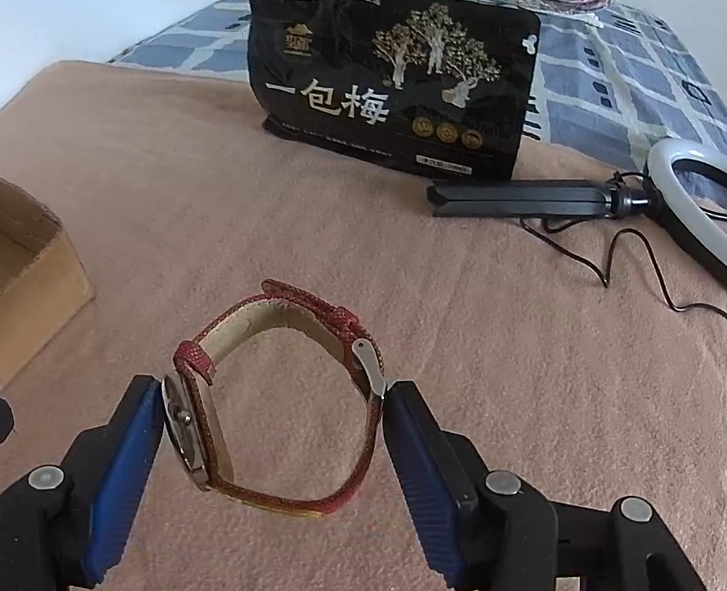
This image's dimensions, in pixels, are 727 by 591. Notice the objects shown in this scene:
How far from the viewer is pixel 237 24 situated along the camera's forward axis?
2.211 ft

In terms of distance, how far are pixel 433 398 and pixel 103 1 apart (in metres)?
0.687

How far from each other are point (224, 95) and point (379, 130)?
19.8 cm

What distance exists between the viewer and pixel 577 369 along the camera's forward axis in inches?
11.36

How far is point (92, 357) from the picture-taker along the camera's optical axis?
0.854 feet

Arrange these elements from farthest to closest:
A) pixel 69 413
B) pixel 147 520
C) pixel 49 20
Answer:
pixel 49 20 > pixel 69 413 > pixel 147 520

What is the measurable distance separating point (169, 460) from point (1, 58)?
0.537 meters

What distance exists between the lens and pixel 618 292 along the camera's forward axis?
33.3cm

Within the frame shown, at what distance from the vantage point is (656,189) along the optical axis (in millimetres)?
388

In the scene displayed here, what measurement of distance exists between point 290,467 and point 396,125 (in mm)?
264

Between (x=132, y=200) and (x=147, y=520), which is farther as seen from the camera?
(x=132, y=200)

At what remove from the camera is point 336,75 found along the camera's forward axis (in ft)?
1.176

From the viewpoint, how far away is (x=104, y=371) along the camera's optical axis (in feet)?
0.839

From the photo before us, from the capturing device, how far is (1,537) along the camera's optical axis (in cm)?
5.3

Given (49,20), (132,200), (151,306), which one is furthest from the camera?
(49,20)

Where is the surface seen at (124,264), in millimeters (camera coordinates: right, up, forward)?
(-167, 21, 310)

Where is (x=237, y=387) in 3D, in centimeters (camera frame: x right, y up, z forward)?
(-6.9, -5.2, 26.1)

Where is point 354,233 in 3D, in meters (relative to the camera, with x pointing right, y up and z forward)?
(-0.006, 0.045, 0.350)

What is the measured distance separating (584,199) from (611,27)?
0.814 m

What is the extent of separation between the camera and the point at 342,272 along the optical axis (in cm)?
32.3

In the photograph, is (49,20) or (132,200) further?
(49,20)

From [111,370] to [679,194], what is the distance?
48.2 centimetres

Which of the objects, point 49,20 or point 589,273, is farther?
point 49,20
